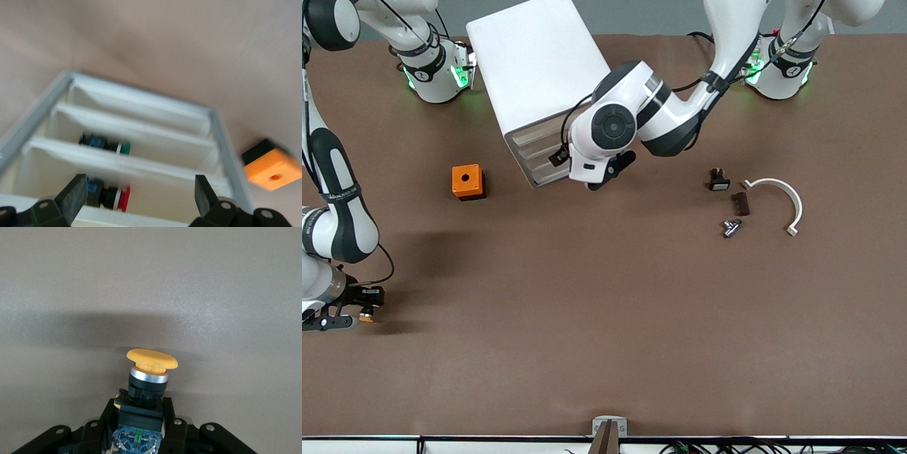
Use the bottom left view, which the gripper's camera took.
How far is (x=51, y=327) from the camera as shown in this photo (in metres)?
0.16

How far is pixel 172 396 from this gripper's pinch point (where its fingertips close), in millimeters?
31

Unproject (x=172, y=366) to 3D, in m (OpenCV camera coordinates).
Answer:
(0.015, 0.019, 0.136)

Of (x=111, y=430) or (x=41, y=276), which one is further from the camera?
(x=41, y=276)

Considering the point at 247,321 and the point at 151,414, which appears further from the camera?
the point at 247,321

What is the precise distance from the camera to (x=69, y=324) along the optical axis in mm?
162

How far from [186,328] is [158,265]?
60 mm

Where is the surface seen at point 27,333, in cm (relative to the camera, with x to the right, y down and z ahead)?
(-11.2, -0.7, 16.3)

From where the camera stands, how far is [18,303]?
0.525 ft

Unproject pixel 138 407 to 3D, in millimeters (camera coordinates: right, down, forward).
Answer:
(-10, 49, 134)

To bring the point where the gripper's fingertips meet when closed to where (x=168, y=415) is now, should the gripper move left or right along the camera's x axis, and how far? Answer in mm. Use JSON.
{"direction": "right", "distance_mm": 22}

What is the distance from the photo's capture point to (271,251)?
15.6 cm

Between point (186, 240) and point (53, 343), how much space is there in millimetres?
148

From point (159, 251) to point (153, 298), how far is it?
40 millimetres

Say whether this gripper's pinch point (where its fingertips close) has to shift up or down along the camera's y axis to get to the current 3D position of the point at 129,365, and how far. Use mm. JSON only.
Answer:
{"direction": "up", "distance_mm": 38}

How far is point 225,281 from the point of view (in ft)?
0.52

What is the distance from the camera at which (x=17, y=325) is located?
162 mm

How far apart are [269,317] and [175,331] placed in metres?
0.09

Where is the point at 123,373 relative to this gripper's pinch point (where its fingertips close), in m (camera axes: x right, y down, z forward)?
(-0.015, -0.031, 0.003)

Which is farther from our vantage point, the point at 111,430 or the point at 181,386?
the point at 181,386

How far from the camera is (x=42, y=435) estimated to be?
0.342ft

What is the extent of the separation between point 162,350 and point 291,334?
118mm

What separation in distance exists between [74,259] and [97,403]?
129mm

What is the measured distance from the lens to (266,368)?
6.57 inches

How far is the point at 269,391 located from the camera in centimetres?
16.9
